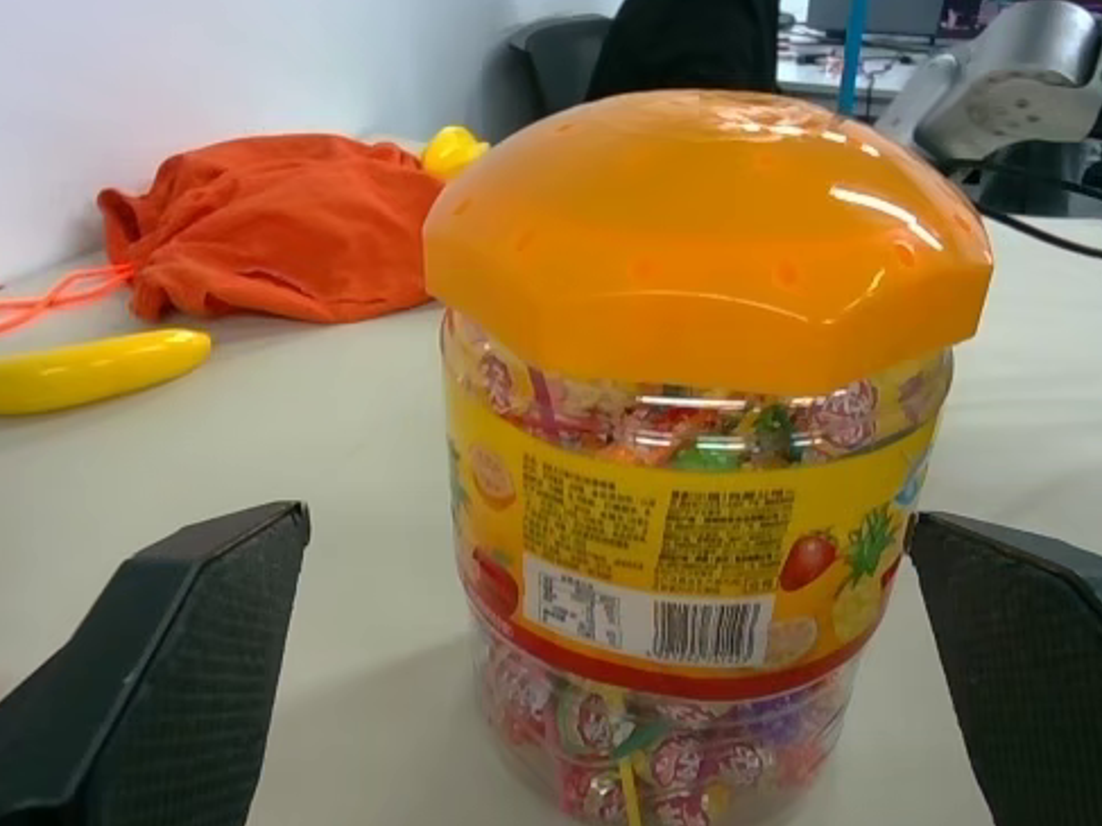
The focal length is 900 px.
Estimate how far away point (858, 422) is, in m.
0.180
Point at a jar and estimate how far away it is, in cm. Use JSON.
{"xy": [713, 297], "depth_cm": 16.0}
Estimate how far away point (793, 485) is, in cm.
18.2
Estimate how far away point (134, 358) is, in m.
0.516
